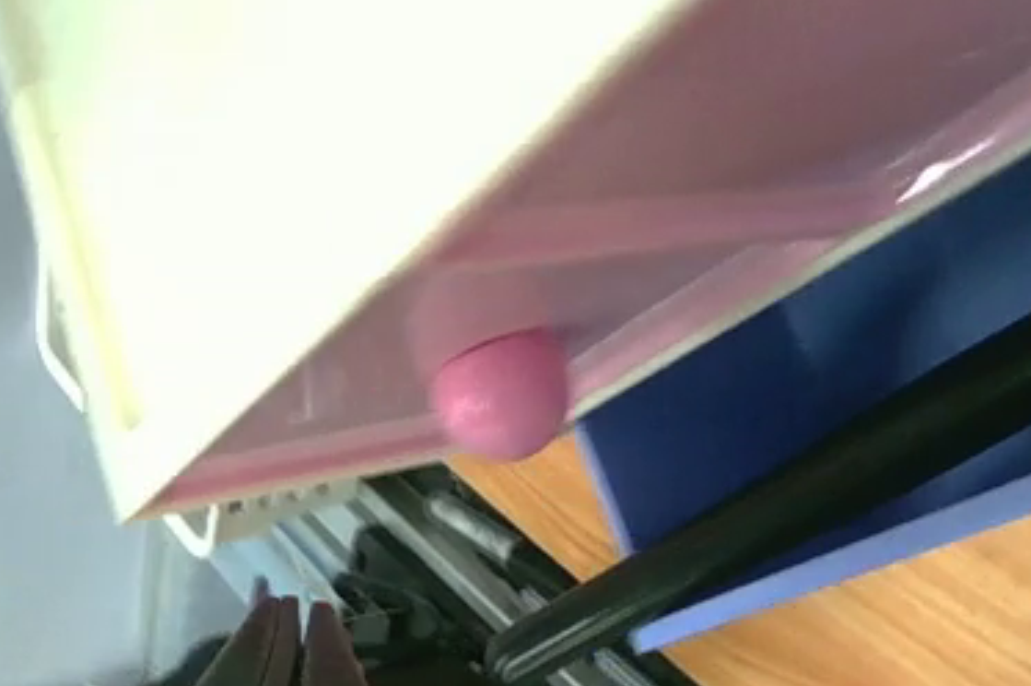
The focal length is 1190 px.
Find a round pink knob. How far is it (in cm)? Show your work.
Location: (504, 391)
Edges: (440, 420), (569, 378)
Span in pixels = sqrt((569 - 440)^2 + (420 - 378)^2) = 136 px
Real span: about 1.8 cm
Distance from the camera = focal length * real span / span in pixels = 1190 * 1.8 / 136 = 15.8 cm
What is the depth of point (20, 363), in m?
0.656
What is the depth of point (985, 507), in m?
0.159
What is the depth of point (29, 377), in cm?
66.3
